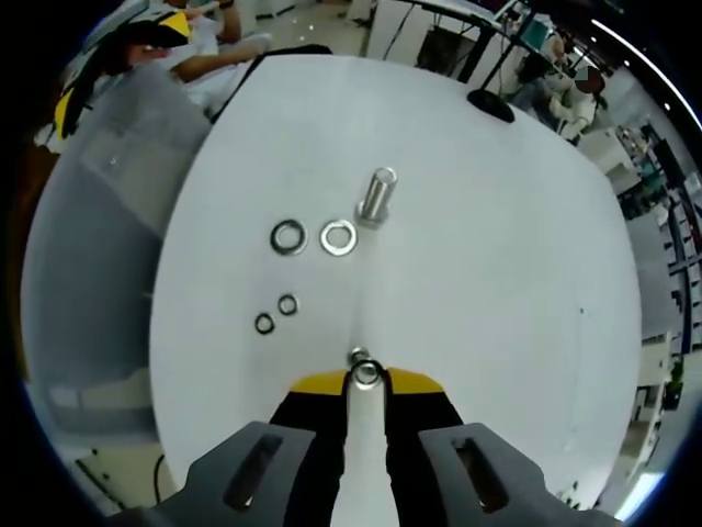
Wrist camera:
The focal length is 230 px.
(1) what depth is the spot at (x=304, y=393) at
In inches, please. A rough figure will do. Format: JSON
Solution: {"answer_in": 3}
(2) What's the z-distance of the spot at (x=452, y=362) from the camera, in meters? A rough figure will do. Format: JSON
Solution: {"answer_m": 0.20}
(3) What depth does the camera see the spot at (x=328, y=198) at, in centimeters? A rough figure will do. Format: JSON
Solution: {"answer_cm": 22}
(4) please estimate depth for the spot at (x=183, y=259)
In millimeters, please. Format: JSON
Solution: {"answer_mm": 187}
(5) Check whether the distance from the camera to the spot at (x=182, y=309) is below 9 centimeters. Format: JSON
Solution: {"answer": false}
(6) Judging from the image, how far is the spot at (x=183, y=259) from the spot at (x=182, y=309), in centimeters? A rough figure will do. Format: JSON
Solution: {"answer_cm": 5}
